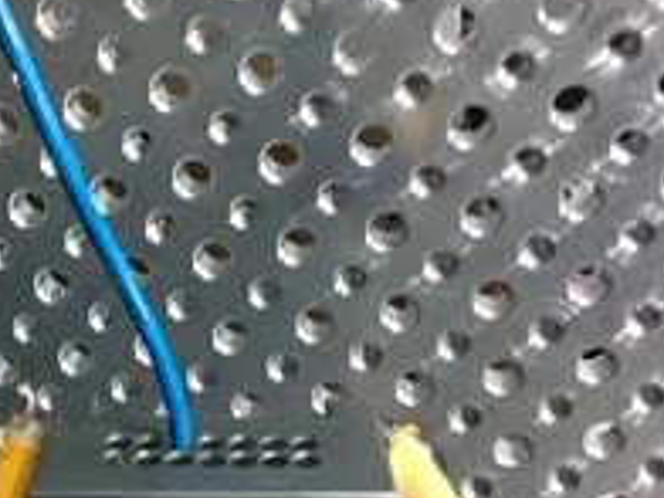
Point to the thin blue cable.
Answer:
(72, 174)

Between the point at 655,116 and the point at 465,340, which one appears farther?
the point at 465,340

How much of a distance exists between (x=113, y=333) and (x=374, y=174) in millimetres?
74

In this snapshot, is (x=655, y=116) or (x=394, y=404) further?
(x=394, y=404)

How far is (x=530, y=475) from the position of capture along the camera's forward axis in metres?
0.25

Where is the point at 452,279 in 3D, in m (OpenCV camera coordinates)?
(0.027, 0.007, 0.234)

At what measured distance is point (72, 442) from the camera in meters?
0.12

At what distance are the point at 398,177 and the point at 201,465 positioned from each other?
0.12 metres

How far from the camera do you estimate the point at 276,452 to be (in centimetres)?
11.9

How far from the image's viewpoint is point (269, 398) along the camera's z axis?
0.25m

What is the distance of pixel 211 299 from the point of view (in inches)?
9.37

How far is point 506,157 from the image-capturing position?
8.78 inches

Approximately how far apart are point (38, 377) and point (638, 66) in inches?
6.00

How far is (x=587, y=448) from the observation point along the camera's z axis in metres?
0.25

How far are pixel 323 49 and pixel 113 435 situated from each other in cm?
11.7

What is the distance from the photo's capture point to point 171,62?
0.714 feet

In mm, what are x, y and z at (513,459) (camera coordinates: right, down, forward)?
(44, 51, 252)
